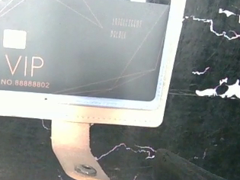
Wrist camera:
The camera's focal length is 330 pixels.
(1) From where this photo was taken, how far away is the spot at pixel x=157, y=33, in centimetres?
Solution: 17.5 centimetres
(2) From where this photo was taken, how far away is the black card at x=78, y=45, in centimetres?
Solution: 16.7 centimetres
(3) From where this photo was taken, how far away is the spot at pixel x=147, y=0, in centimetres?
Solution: 17.1 centimetres
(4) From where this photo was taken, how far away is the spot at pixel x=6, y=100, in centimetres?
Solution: 16.8 centimetres
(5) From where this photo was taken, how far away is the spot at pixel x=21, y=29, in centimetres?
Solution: 16.0 centimetres
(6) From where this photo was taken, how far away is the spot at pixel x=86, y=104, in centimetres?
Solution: 17.5 centimetres
